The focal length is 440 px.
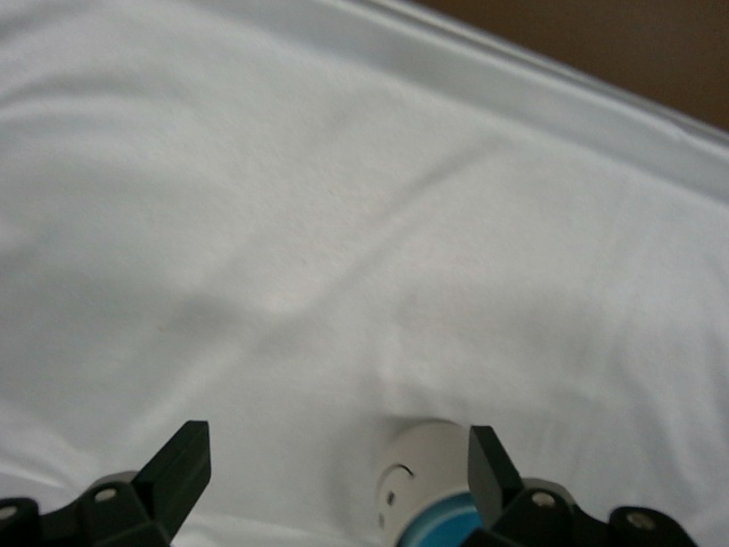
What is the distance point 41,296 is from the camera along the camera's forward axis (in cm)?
26.6

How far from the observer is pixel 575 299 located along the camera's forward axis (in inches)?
11.73

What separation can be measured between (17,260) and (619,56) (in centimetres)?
39.6

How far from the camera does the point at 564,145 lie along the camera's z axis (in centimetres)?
28.4

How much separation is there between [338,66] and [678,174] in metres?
0.235

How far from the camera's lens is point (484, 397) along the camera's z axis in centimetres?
30.1

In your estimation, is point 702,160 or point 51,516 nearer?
point 51,516

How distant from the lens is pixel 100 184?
0.261m

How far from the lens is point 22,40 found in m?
0.247

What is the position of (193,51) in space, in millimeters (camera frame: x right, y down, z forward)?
(-102, -132, 256)

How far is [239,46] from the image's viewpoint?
25.7 centimetres

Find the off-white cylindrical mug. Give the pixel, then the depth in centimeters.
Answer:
(424, 452), 26.3 centimeters

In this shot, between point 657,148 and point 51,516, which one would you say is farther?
point 657,148

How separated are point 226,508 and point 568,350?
10.06 inches

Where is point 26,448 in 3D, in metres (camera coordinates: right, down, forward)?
(-0.215, 0.107, 0.276)

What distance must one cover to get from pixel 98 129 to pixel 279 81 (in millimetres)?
110

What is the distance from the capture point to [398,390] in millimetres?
294
